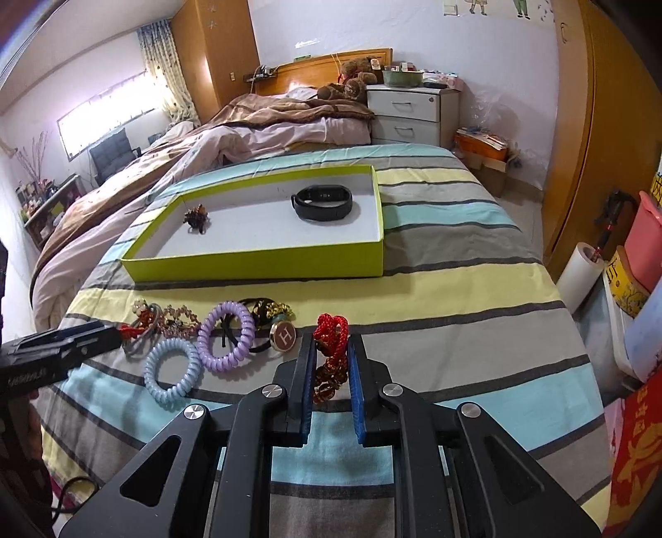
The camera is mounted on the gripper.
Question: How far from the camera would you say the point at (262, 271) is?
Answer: 200 mm

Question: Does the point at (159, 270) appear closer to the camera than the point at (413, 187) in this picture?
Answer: Yes

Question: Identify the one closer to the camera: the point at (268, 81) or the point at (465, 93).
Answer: The point at (465, 93)

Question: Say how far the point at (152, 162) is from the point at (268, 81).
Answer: 1387 mm

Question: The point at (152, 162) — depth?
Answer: 1129 mm

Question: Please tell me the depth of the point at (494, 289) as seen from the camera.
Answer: 165 mm

